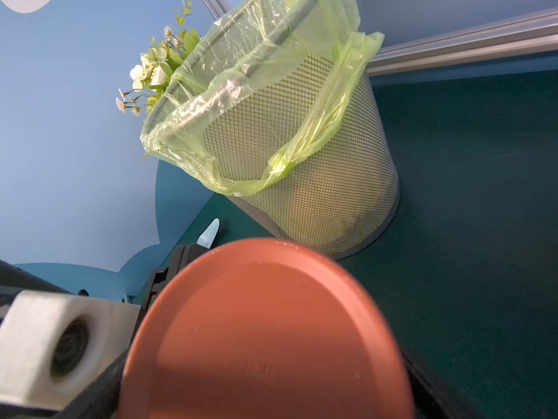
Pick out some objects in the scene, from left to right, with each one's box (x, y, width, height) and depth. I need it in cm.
white flower bouquet: [115, 0, 86, 116], 49.3 cm
green plastic bag: [140, 0, 243, 196], 38.0 cm
mesh trash can: [141, 0, 259, 258], 20.7 cm

